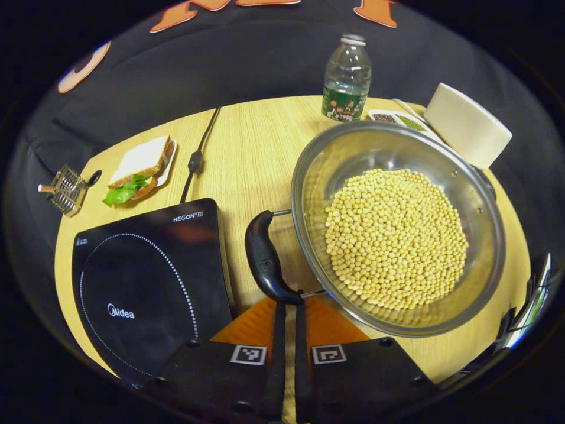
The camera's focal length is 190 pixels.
Camera distance of the spot at (424, 190)?
A. 40 centimeters
B. 20 centimeters
C. 10 centimeters
Answer:
B
Camera distance of the light wooden table at (251, 152)?
A. 28 centimeters
B. 62 centimeters
C. 13 centimeters
Answer:
A
Camera distance of the spot at (320, 229)?
A. 18 centimeters
B. 29 centimeters
Answer:
A
